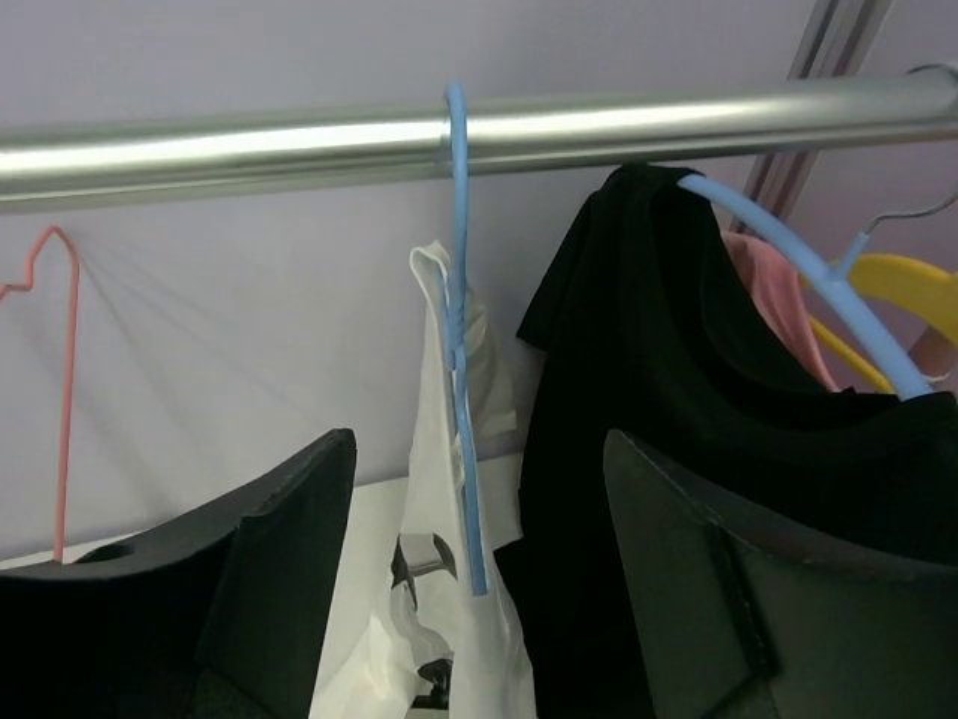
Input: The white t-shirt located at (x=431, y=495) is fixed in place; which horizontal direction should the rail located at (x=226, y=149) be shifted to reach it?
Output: right
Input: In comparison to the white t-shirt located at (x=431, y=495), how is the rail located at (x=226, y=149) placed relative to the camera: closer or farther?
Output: closer
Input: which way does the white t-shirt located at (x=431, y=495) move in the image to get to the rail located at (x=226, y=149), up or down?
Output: up
